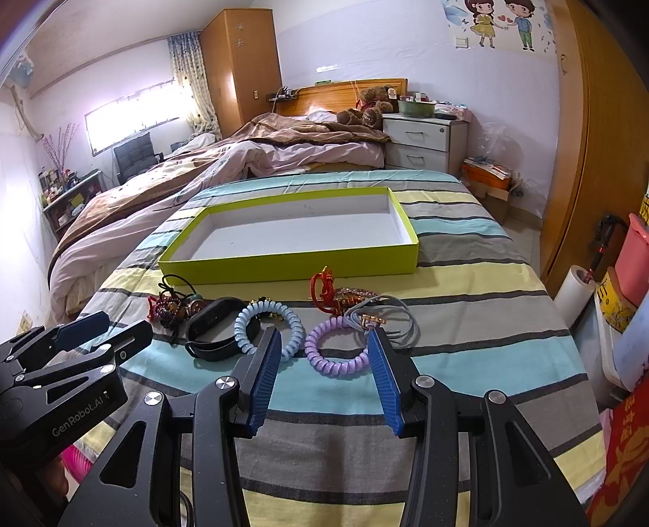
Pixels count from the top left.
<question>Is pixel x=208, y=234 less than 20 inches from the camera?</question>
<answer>Yep</answer>
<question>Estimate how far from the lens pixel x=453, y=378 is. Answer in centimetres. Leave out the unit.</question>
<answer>14.3</answer>
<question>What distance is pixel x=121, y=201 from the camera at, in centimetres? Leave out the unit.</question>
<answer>79.3</answer>
